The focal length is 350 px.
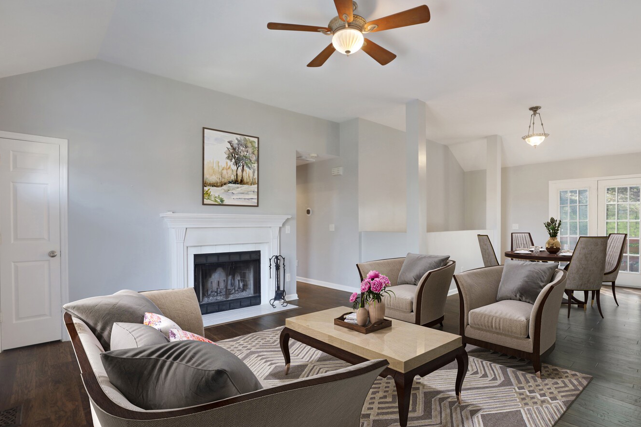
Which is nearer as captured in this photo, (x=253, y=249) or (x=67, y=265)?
(x=67, y=265)

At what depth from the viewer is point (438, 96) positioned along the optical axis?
4725 millimetres

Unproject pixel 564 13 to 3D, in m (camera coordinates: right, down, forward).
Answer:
(1.95, -1.59, 2.82)

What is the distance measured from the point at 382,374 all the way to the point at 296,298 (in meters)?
3.10

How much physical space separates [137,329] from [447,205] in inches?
284

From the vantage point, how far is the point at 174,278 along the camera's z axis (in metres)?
4.10

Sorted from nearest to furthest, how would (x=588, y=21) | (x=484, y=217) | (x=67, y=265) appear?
1. (x=588, y=21)
2. (x=67, y=265)
3. (x=484, y=217)

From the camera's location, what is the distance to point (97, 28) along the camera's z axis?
3.06m

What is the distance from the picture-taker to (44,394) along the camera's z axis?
2.42 metres

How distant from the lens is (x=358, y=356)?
2.09m

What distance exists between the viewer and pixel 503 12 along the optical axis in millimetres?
2834

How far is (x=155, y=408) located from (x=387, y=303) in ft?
9.41

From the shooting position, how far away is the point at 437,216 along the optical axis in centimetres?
735

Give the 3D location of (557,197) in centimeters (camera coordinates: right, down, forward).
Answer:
(476, -32, 695)

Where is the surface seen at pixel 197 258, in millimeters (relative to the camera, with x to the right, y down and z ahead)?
(-1533, 570, 4379)

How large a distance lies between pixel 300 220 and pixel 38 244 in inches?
174

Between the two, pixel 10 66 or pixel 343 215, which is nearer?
pixel 10 66

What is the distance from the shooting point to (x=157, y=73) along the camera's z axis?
409 centimetres

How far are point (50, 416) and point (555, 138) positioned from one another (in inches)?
308

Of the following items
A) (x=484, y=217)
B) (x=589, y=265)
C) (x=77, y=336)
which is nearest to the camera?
(x=77, y=336)

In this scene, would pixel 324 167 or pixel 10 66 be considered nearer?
pixel 10 66

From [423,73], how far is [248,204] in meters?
2.74

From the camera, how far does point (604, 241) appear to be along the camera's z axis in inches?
163
